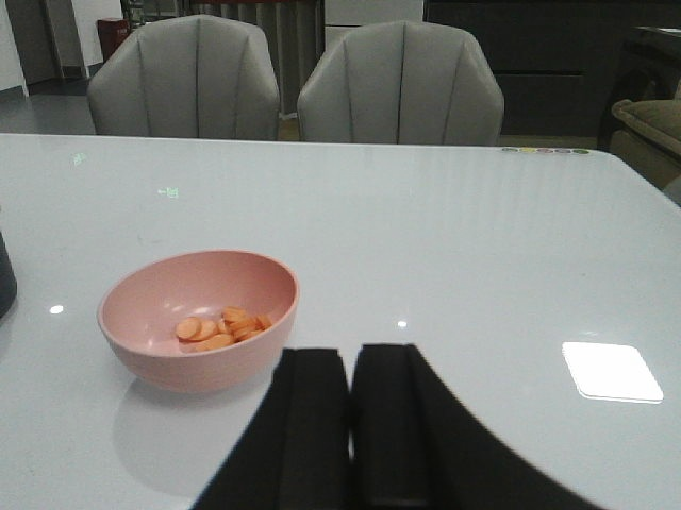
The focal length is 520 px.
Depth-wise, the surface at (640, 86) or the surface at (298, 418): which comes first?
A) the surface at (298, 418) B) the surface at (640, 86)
A
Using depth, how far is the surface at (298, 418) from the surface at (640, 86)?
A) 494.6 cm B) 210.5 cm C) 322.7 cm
B
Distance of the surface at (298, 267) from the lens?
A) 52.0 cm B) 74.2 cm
A
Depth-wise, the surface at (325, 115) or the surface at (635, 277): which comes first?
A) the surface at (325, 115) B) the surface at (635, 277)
B
